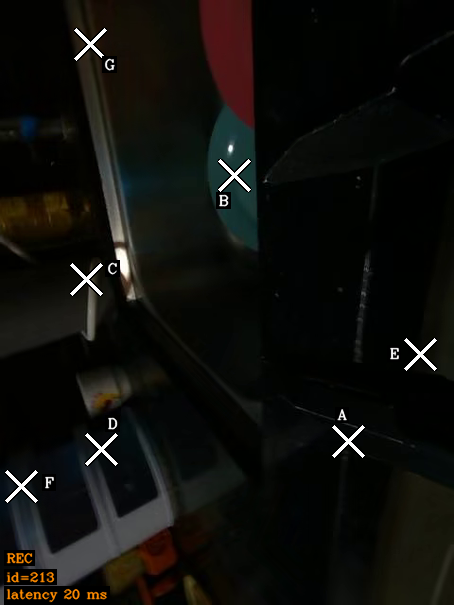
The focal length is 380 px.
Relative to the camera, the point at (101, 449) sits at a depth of 633 mm.
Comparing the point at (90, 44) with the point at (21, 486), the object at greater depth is the point at (21, 486).
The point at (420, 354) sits 107 mm from the camera.
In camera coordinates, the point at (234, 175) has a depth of 526 mm.
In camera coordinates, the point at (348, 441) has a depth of 69 mm.
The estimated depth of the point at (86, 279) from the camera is 552 mm.
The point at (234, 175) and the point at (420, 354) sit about 460 mm from each other.
